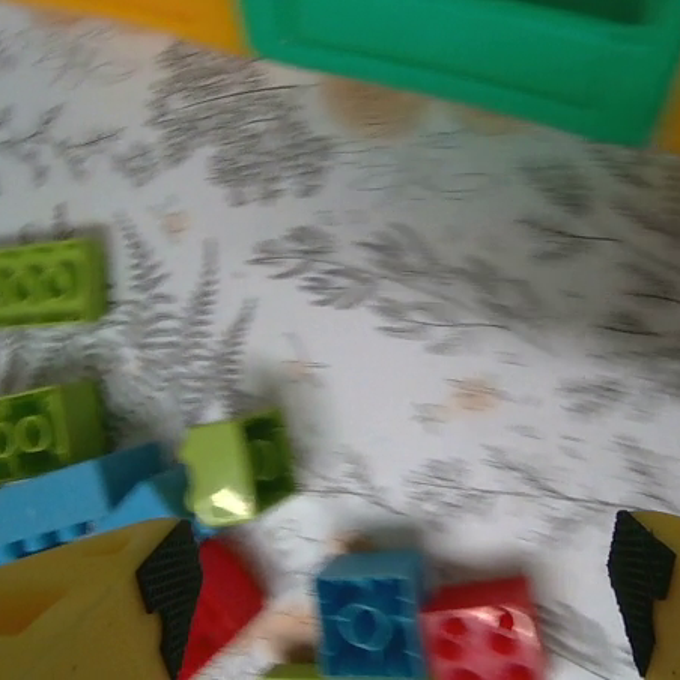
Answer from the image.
If the blue brick located at (370, 593) is struck on the side facing away from the lime green brick located at (236, 461), which way does it get knocked from the camera's view, right or left?
Left
To slide the lime green brick located at (236, 461) away from the centre of the photo, which side of it should I push, left or right?
Right
Which direction, right or left, is a sideways-moving arm going if it passes over the blue brick located at (370, 593) before the lime-green brick located at (33, 285)?
Left
Cutting the print down the middle and keeping only the left piece, would you still have most of the lime-green brick located at (33, 285)?
Yes
When handing tools across in bottom-to-top image order, which of the lime green brick located at (236, 461) or the blue brick located at (370, 593) passes over last?
The lime green brick
Taking image rows numbered from the top, is the row of the lime green brick located at (236, 461) minus the row of the lime-green brick located at (33, 285) positive or negative?
Positive
